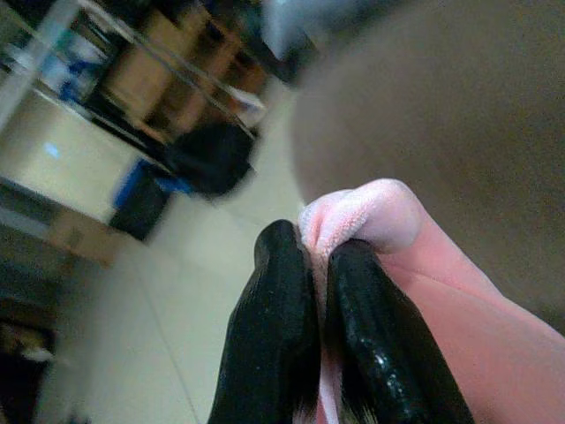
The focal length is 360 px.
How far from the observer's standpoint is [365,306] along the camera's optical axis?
0.208 feet

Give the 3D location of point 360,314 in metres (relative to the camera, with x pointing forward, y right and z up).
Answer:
(0.062, 0.014, -0.018)

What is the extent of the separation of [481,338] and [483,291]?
0.047 ft

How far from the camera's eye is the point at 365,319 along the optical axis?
0.061 meters

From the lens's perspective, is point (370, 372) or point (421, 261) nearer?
point (370, 372)

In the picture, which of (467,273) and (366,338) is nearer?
(366,338)

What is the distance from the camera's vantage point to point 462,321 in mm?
100

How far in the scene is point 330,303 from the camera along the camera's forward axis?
0.070 m

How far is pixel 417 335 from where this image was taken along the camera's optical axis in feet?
0.205

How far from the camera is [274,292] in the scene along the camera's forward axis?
0.227 ft

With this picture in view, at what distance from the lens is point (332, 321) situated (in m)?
0.068

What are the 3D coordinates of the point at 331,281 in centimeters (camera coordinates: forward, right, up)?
(7.2, 1.0, -1.4)

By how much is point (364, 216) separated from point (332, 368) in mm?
34

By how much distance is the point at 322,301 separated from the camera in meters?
0.077

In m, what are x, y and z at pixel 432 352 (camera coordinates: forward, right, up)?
(0.062, 0.026, -0.025)

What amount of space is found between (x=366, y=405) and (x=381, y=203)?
0.044 m

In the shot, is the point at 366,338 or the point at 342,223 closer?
the point at 366,338

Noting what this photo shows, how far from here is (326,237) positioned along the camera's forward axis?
85 millimetres

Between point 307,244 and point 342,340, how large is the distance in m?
0.027

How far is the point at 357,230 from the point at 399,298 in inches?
0.85
